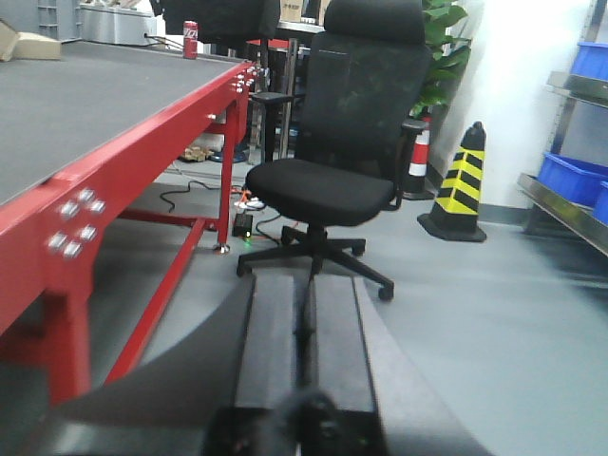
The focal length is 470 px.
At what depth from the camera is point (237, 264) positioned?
1.880 meters

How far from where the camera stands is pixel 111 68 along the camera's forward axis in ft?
4.433

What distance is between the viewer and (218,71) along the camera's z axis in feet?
5.308

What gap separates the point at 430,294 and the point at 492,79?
129.0 cm

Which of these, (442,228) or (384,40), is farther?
(442,228)

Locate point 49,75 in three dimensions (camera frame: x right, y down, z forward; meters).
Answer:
(-0.570, -0.307, 1.106)

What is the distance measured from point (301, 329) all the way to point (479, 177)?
8.258 ft

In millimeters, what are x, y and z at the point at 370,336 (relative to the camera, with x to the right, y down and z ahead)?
(15, 26, 93)

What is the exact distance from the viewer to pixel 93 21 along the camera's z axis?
6.496 feet

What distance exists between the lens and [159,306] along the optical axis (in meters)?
1.410

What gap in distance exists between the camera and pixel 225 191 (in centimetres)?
193.9

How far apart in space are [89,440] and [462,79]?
3103mm

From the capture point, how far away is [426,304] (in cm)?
184.9

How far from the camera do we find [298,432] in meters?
0.076

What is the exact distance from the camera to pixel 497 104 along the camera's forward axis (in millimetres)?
2508

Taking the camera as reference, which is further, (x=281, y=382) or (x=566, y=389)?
(x=566, y=389)

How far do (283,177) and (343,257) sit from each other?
0.452 metres

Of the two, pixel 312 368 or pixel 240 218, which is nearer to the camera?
pixel 312 368

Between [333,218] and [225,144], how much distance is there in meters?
0.609

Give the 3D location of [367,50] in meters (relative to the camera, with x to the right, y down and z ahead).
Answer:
(0.289, -0.615, 1.856)

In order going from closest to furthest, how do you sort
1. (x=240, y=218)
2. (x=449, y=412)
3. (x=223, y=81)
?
(x=449, y=412) < (x=223, y=81) < (x=240, y=218)

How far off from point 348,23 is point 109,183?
147.8cm

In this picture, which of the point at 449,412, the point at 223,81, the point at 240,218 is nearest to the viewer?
the point at 449,412
